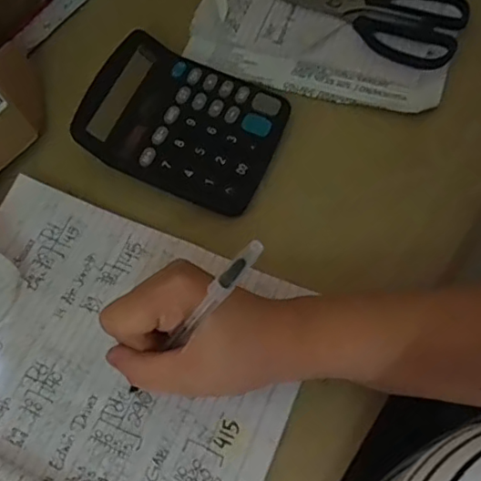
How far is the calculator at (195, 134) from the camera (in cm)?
44.7
